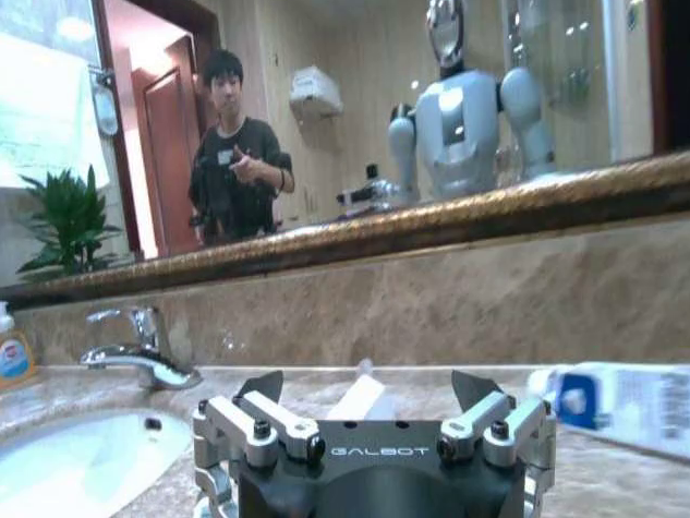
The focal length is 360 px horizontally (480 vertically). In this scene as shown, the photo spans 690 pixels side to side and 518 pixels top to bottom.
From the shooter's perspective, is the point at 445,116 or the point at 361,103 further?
the point at 361,103

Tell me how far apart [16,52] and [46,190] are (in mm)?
558

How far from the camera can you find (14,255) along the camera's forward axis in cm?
132.6

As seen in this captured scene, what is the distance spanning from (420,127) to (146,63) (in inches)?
85.62

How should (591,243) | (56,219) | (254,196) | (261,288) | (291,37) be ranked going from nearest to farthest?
1. (591,243)
2. (261,288)
3. (56,219)
4. (254,196)
5. (291,37)

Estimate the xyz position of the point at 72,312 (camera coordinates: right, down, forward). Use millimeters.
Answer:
(-696, 102, 906)

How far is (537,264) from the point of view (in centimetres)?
44.4

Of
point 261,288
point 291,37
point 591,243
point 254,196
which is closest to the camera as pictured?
point 591,243

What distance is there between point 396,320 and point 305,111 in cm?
235.9

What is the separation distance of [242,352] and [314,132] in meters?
2.33

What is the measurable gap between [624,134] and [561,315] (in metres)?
1.61

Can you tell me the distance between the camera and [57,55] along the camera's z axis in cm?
149.6

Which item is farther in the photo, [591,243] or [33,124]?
[33,124]

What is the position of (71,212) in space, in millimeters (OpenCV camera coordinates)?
(-906, -116, 1179)

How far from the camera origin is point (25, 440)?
60.2cm

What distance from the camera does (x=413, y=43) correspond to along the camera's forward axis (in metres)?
2.84

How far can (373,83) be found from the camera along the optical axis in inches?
116.67

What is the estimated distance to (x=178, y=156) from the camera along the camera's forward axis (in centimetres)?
240.5

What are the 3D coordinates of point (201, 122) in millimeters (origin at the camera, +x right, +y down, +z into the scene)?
(-940, -666, 2329)

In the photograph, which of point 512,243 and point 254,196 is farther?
point 254,196

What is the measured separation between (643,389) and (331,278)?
0.40 metres

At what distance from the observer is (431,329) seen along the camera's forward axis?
510 mm

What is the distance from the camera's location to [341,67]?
3.08 m
